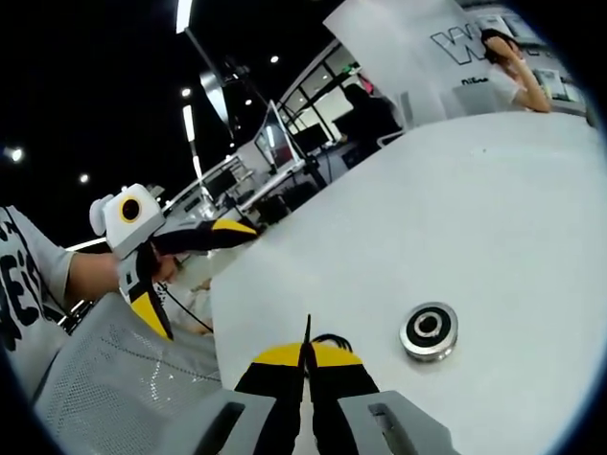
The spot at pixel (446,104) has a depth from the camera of 143 cm.
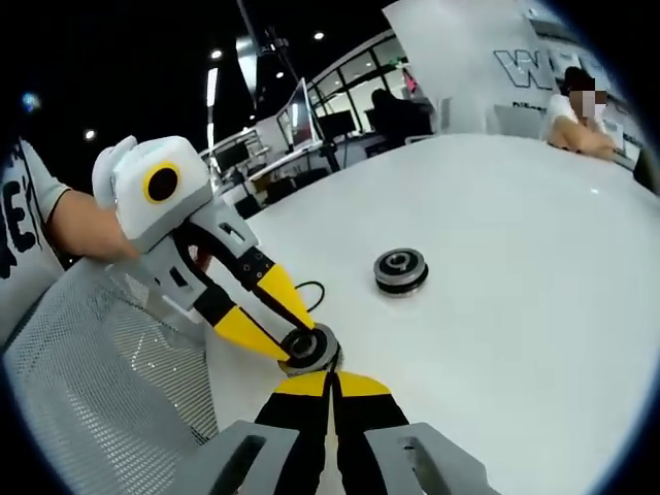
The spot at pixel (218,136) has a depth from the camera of 385 cm.
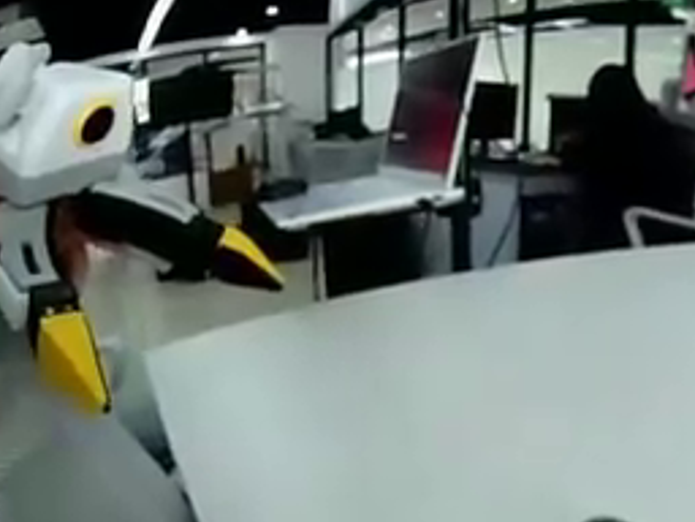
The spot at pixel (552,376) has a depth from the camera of 49 cm.
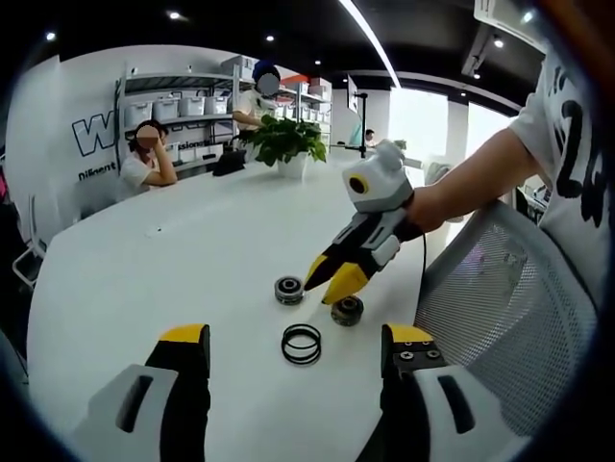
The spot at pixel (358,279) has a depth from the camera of 20 cm.
